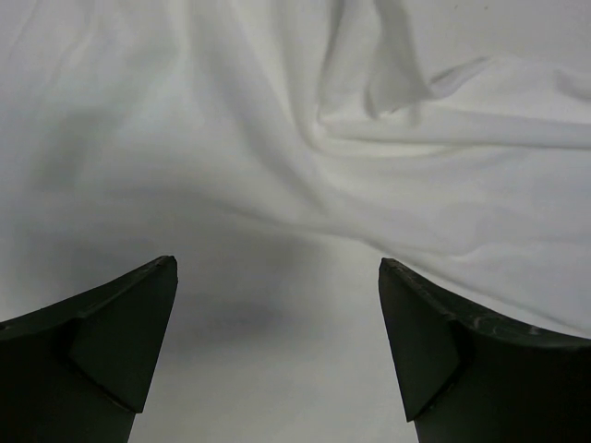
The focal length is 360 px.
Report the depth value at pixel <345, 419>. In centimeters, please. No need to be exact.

The camera is 25 centimeters from pixel <345, 419>.

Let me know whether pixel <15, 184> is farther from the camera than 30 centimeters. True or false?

False

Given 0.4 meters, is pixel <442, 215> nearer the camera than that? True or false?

True

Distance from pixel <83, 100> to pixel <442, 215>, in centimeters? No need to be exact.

I get 21 centimeters.

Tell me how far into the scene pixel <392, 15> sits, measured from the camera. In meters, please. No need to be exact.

Close to 0.19 meters.

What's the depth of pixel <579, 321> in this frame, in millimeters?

That's 286 millimeters.

